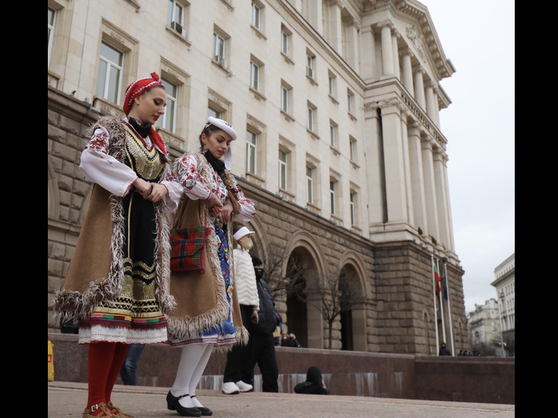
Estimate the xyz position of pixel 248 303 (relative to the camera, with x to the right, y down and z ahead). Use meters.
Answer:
(-0.34, 1.05, 5.97)

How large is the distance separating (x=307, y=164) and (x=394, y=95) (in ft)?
31.2

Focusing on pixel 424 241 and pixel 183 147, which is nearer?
pixel 183 147

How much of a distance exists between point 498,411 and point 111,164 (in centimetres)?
321

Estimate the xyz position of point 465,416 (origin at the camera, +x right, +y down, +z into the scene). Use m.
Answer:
(1.24, 1.38, 3.53)

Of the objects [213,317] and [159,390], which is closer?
[213,317]

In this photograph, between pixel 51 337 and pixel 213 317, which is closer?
pixel 213 317

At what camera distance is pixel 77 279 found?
283 cm

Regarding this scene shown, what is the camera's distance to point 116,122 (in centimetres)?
323

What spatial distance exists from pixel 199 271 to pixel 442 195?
37.1 metres

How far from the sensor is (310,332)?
22.8 meters

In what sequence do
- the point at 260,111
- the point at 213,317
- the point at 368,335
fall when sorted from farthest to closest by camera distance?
1. the point at 368,335
2. the point at 260,111
3. the point at 213,317

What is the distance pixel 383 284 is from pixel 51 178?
66.9ft

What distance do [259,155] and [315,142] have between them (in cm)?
491

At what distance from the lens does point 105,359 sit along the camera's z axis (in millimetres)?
2809

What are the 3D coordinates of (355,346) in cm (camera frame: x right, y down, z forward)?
(376, 673, 2609)

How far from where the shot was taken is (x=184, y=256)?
343cm

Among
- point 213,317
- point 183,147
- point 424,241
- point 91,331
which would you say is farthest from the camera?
point 424,241

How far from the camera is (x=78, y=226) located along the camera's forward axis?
11444 mm

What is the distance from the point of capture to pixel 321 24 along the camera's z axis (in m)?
27.2

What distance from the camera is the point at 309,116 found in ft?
82.1

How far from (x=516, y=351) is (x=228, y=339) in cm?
191

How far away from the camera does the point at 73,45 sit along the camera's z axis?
1263cm
